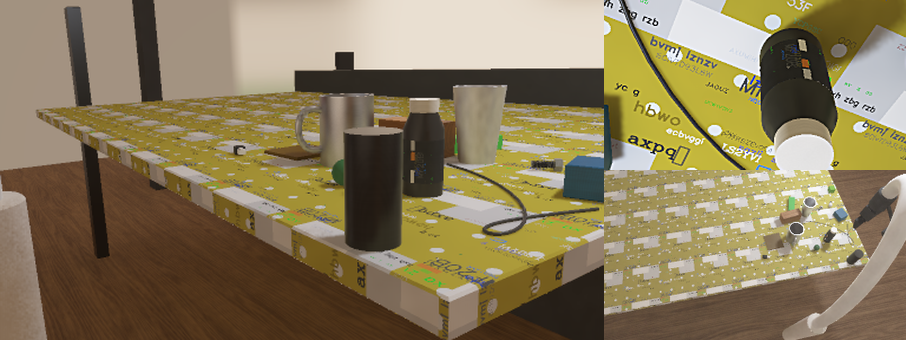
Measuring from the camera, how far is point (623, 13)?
0.30m

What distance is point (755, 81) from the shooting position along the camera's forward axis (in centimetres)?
33.1

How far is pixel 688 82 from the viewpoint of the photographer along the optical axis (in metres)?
0.33

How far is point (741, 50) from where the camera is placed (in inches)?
12.48

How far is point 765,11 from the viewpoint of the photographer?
302 millimetres

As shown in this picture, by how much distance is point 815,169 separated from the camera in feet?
0.79

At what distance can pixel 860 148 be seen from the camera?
36.7cm
